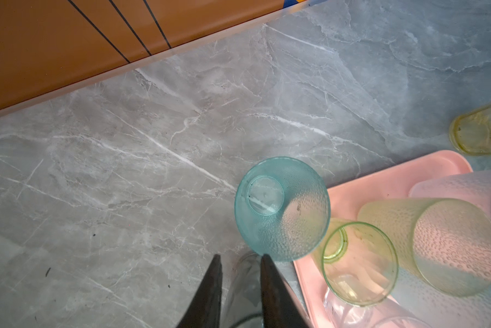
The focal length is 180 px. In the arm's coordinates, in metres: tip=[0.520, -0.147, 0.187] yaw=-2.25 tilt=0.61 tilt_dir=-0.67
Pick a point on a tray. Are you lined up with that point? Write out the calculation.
Tray: at (389, 183)
Spot straight below the gripper: (243, 237)
Offset right in the image ≈ 0.206 m
Offset up in the image ≈ 0.042 m
Image right, in the arm's axes = (cos(yaw), sin(yaw)) = (cos(-2.25), sin(-2.25)) = (-0.628, -0.778)
Image up, in the arm's axes = (-sin(yaw), cos(yaw)) = (0.778, -0.628)
Move = offset right * image right + offset up * image up = 0.206 * (-0.628, -0.778) + 0.042 * (0.778, -0.628) = (-0.097, -0.187) m
New position = tip + move = (0.520, -0.147) + (-0.097, -0.187) = (0.423, -0.334) m
Length of the move = sqrt((-0.097)^2 + (-0.187)^2) = 0.211 m
Lined up (within 0.02 m)? 0.211 >= 0.02, so no
